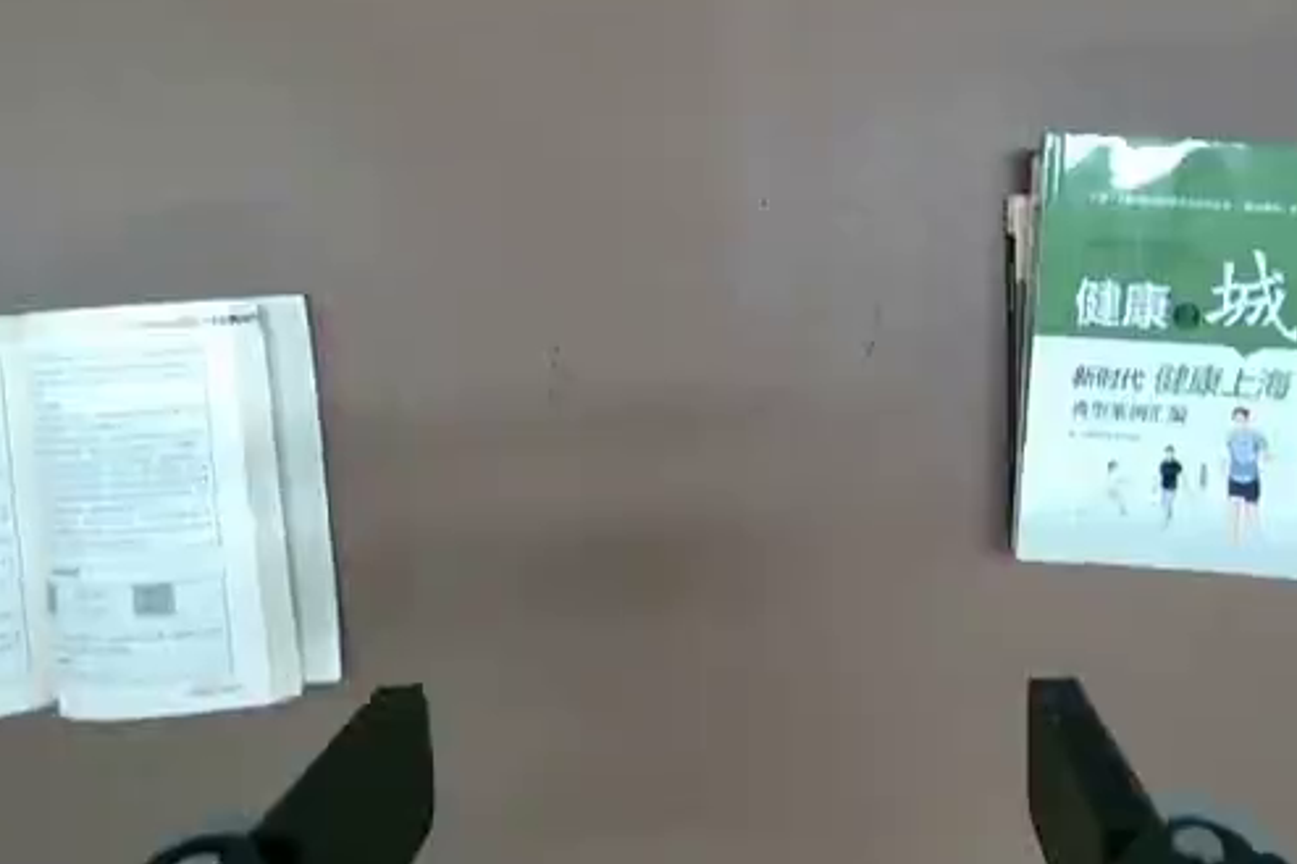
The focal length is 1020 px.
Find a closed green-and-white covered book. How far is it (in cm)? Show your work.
Pixel: (1177, 353)
Edges: (1155, 568), (1187, 136)
Size in pixels = sqrt((1187 - 1155)^2 + (568 - 136)^2) = 433 px
Actual size ≈ 24.2 cm
Depth = focal length * actual size / size in pixels = 1020 * 24.2 / 433 = 57.0 cm
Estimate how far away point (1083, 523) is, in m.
0.573
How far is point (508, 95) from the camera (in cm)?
60.5
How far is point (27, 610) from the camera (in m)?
0.603
